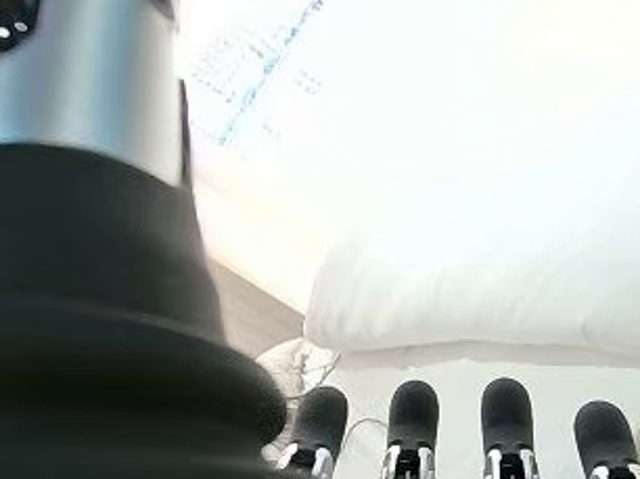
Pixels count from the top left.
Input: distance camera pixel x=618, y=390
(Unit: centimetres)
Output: 55.0 centimetres
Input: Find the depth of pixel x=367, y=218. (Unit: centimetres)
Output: 131.8 centimetres
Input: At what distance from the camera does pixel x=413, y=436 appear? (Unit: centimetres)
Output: 14.3 centimetres
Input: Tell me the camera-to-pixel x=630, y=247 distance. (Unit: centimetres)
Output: 55.4 centimetres
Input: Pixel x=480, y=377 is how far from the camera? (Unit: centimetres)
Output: 79.2 centimetres
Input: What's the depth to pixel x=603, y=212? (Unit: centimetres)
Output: 61.2 centimetres
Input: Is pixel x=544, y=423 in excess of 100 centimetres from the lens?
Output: no
